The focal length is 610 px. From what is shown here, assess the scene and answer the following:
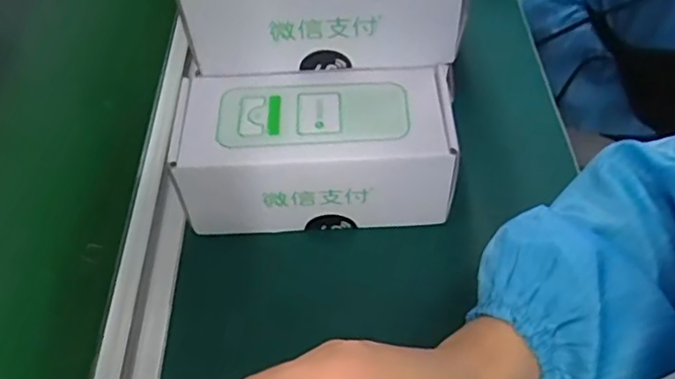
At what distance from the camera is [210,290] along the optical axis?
1.410 ft

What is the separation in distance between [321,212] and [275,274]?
56 millimetres

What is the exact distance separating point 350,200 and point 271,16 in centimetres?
13.3

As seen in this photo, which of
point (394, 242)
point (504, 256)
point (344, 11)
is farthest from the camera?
point (394, 242)

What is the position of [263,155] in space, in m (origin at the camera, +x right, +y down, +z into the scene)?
(-0.047, -0.022, 0.392)

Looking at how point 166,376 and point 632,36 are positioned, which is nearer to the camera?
point 166,376

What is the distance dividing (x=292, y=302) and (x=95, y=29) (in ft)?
1.193

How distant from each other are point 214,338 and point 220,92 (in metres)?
0.172

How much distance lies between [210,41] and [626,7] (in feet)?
1.722

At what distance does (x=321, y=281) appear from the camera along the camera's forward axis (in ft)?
1.445

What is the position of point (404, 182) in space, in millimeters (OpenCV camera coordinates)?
(45, -5, 406)

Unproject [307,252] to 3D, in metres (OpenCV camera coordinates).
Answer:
(-0.022, 0.046, 0.443)

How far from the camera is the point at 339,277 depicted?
1.448 feet

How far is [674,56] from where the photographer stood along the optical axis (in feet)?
2.464

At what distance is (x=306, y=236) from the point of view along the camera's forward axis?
1.460 ft

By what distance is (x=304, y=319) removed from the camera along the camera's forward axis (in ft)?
1.433

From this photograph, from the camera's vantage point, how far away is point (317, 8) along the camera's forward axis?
40.0 cm

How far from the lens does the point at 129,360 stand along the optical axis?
39.8cm

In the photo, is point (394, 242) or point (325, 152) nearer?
point (325, 152)

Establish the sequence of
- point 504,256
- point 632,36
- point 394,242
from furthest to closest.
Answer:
point 632,36 → point 394,242 → point 504,256

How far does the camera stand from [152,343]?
40.8 centimetres

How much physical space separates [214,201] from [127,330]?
0.102 metres

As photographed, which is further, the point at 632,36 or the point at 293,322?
the point at 632,36
